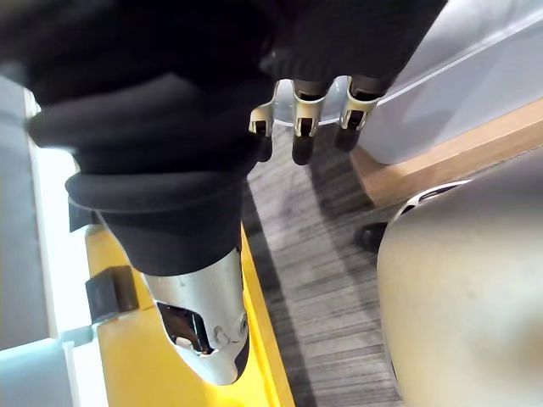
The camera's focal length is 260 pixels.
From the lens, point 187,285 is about 2.5 inches away.
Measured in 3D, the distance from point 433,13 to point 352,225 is 22.7 inches.
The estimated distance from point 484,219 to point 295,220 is 22.3 inches.
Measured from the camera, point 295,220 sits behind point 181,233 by 24.7 inches.
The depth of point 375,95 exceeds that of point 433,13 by 2.4 inches.
